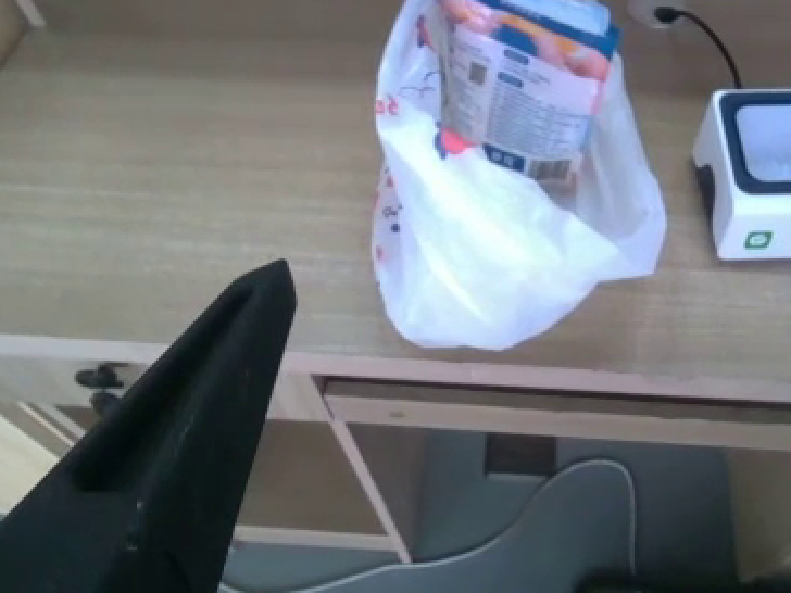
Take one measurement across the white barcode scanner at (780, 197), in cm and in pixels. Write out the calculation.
True size ≈ 11.5 cm
Endpoints: (780, 90), (780, 257)
Size in pixels = 257 − 90 = 167 px
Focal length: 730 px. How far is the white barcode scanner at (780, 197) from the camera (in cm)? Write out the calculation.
Distance = focal length × true size / size in pixels = 730 × 11.5 / 167 = 50.3 cm
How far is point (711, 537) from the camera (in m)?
1.056
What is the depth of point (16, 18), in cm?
62.7
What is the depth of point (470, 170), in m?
0.370
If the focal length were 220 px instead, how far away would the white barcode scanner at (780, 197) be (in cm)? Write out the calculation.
Distance = focal length × true size / size in pixels = 220 × 11.5 / 167 = 15.1 cm
